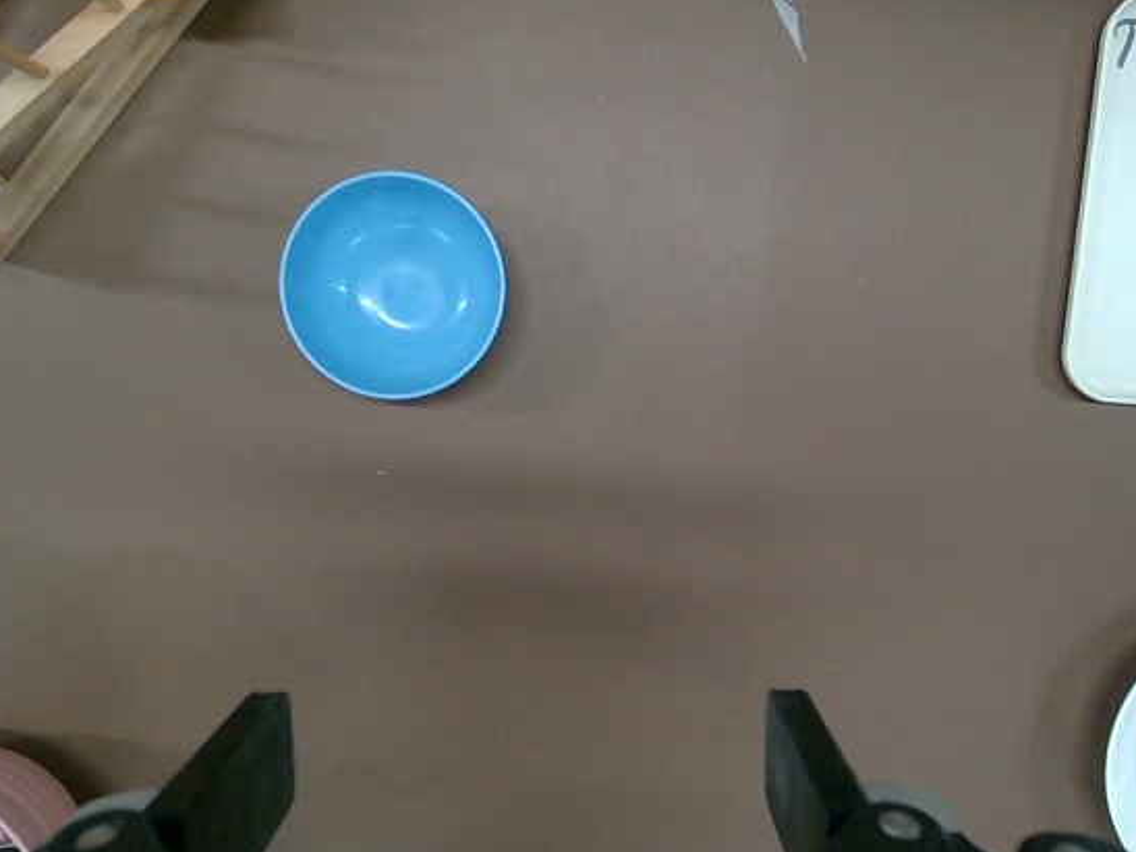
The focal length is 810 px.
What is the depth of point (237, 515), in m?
0.54
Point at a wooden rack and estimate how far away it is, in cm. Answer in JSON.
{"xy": [112, 42], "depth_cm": 45.8}
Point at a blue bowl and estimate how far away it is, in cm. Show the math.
Position in the image: (394, 285)
Edges: (392, 173), (392, 399)
Span in the image = 399 - 173 = 226 px
Physical span ~ 13.4 cm
Distance = focal length * physical span / span in the image = 810 * 13.4 / 226 = 48.0 cm
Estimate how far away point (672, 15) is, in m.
0.51
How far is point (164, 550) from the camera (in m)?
0.54
